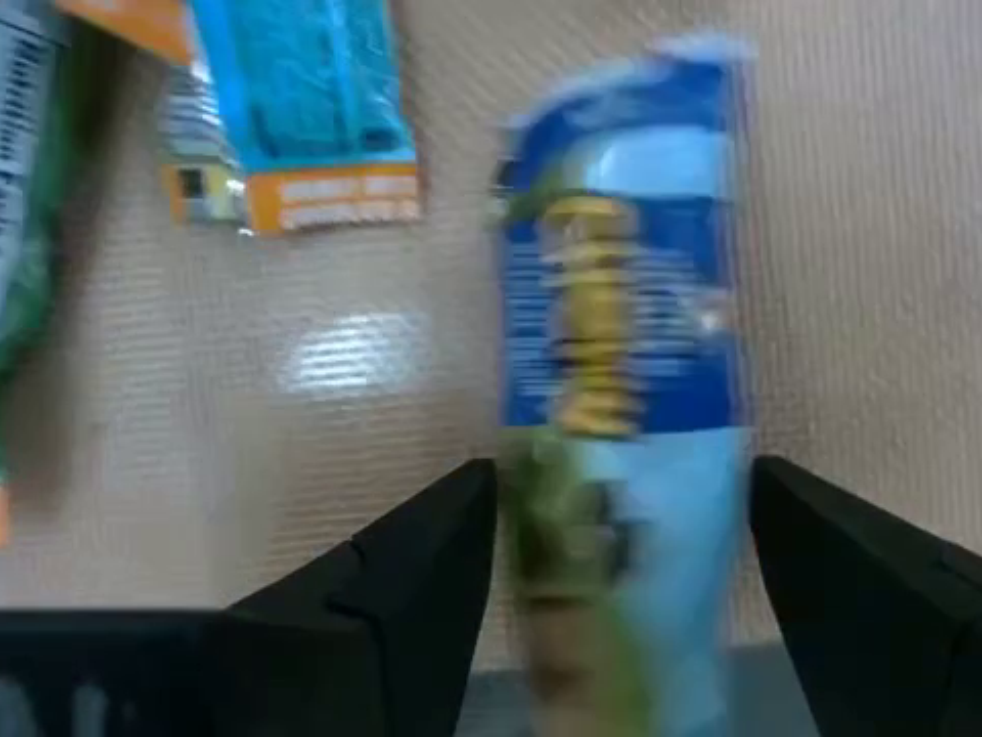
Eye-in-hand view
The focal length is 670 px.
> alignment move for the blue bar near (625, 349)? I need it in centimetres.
left: 0.3 cm, up: 2.9 cm
